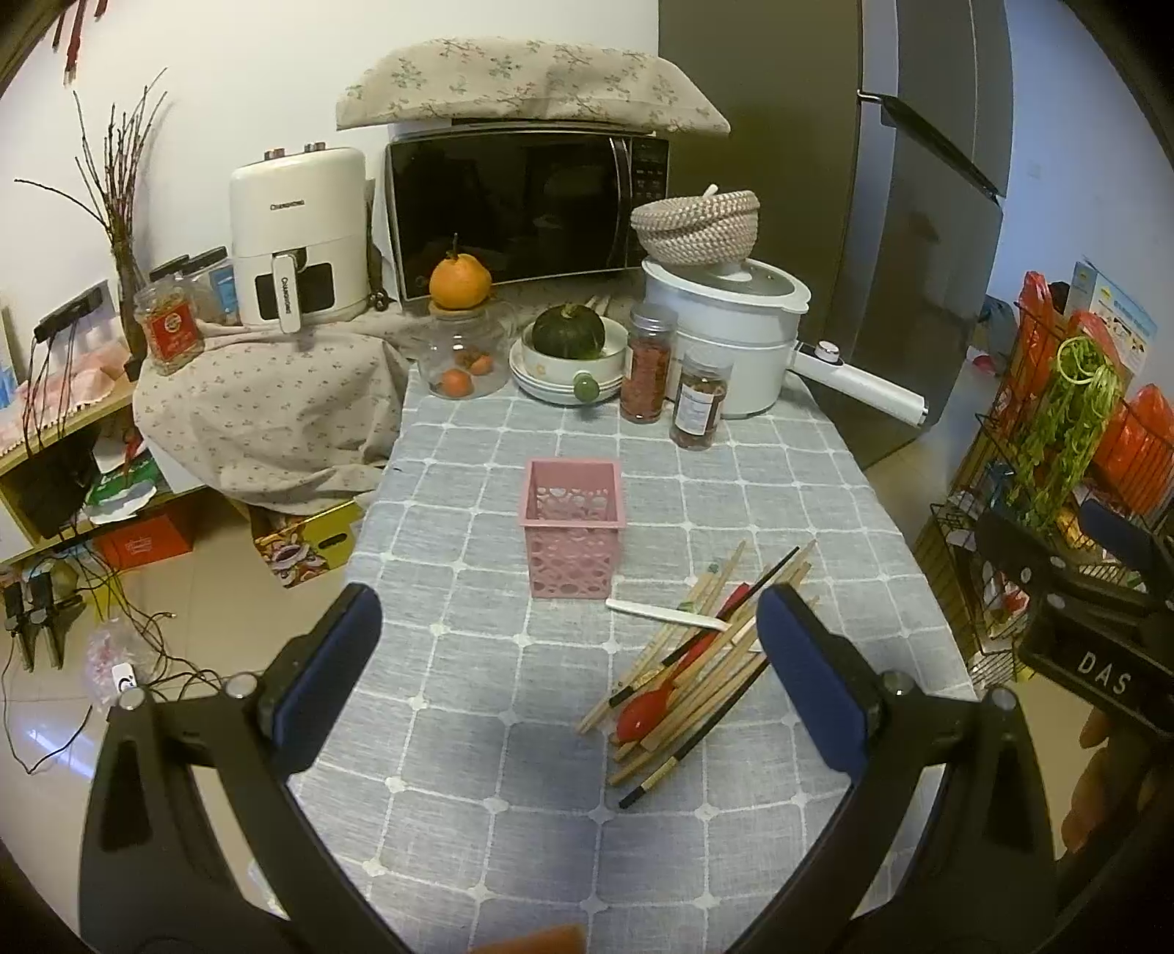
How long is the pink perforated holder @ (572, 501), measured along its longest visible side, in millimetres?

118 mm.

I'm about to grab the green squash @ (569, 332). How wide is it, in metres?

I'd estimate 0.100 m.

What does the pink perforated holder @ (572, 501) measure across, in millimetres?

Probably around 70 mm.

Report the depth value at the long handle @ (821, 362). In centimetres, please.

The long handle @ (821, 362) sits about 51.4 cm away.

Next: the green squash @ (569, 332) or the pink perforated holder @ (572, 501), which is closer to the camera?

The pink perforated holder is closer.

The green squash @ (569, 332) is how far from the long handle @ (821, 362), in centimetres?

~33.8 cm

